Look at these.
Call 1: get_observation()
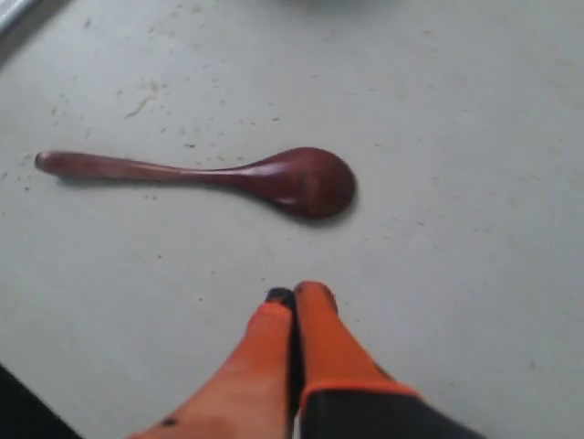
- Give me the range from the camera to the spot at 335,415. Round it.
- 6 cm
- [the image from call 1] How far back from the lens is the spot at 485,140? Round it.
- 26 cm
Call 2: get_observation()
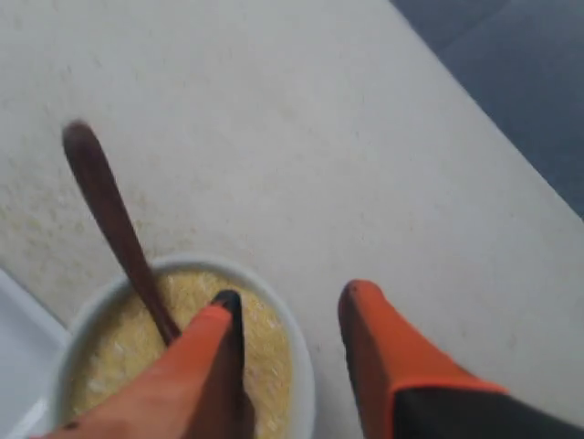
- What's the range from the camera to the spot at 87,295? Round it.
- 25 cm
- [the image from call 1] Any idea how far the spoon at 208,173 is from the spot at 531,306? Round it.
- 20 cm
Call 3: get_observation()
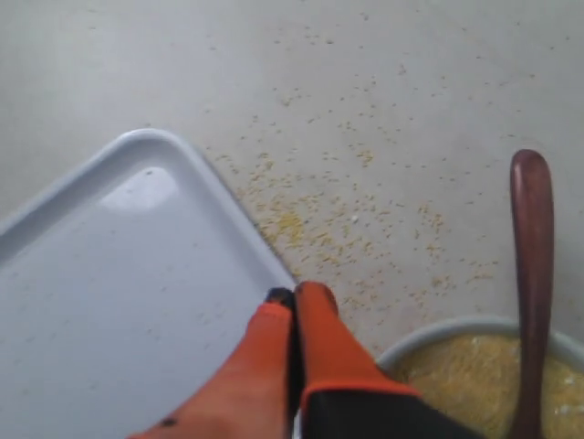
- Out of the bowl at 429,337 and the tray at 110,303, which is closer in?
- The bowl
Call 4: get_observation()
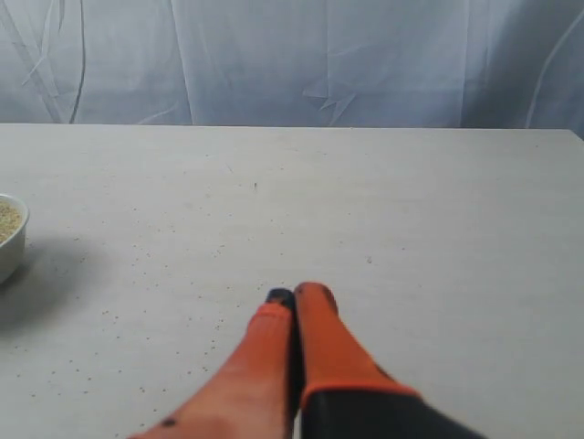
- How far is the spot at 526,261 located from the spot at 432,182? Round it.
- 15 cm
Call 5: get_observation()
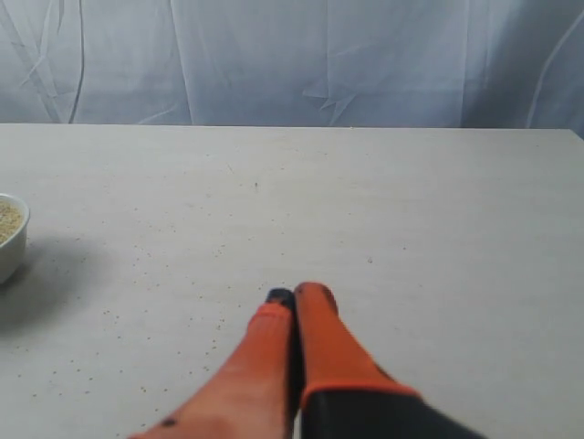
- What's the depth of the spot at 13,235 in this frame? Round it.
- 37 cm
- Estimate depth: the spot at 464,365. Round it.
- 32 cm
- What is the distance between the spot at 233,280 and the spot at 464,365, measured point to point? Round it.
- 20 cm
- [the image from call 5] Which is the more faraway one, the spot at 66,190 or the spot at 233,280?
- The spot at 66,190
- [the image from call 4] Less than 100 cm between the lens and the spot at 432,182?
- Yes
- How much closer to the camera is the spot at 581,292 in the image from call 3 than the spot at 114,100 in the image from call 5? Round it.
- 59 cm
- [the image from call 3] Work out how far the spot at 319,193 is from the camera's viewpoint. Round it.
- 24 cm
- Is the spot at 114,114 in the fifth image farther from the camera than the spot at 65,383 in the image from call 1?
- Yes
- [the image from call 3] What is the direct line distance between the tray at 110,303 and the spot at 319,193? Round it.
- 12 cm
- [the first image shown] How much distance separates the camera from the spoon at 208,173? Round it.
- 26 cm
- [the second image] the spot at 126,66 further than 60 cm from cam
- No
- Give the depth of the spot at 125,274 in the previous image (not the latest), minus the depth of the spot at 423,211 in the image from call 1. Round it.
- 15 cm
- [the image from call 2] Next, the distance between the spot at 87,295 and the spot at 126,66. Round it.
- 14 cm
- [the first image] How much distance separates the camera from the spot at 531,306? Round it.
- 25 cm
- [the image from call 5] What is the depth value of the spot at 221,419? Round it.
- 6 cm
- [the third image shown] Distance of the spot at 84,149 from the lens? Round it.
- 25 cm
